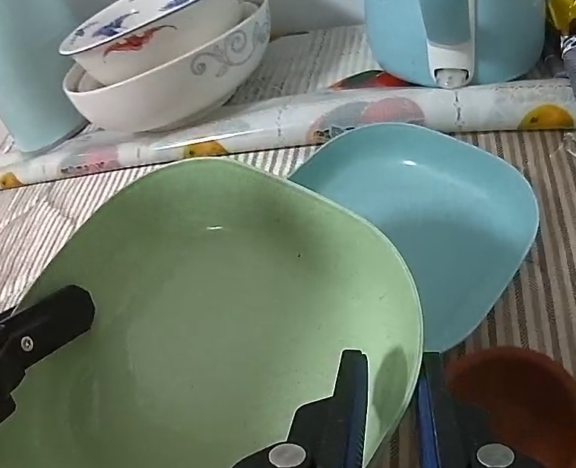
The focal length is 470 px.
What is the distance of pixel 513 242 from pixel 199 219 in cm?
15.4

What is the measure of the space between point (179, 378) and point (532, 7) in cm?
32.5

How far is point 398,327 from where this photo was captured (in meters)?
0.130

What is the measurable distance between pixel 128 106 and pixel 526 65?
0.994ft

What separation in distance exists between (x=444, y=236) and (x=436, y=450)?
18.7 cm

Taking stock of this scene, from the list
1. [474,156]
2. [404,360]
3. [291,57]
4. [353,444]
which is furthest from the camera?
[291,57]

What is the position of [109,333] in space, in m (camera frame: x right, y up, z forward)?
(-0.077, -0.040, 0.185)

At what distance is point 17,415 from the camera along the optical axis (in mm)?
145

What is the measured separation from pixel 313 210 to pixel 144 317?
8.4 centimetres

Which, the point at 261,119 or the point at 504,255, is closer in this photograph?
the point at 504,255

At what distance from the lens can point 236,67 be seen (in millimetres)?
345

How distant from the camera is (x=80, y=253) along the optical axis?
176 millimetres

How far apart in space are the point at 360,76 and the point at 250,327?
0.898ft

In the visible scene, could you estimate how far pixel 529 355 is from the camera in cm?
16.9

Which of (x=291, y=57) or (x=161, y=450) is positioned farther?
(x=291, y=57)

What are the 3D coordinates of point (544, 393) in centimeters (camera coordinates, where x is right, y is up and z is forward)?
(10.4, -6.7, 16.4)

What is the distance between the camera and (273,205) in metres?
0.183

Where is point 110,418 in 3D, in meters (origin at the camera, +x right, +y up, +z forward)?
(-0.072, -0.069, 0.163)

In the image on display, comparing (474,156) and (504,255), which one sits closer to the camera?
(504,255)

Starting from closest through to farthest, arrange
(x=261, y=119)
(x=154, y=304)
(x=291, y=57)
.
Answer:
(x=154, y=304)
(x=261, y=119)
(x=291, y=57)

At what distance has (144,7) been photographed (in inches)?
16.91

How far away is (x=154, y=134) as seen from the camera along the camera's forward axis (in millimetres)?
374

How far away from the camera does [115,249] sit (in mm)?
188
